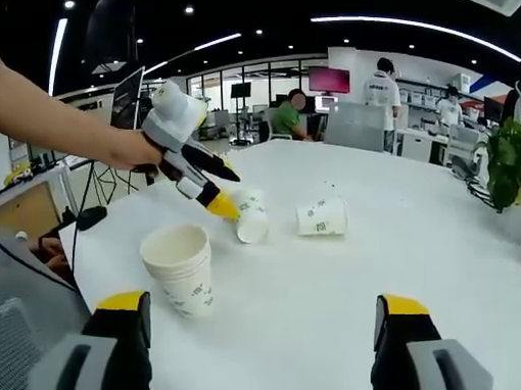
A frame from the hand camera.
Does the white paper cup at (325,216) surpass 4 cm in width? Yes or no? Yes.
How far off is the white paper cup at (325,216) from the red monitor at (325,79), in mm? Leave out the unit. 2964
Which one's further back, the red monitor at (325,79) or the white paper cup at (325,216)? red monitor
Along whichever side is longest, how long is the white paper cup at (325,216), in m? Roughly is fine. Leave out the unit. 0.08
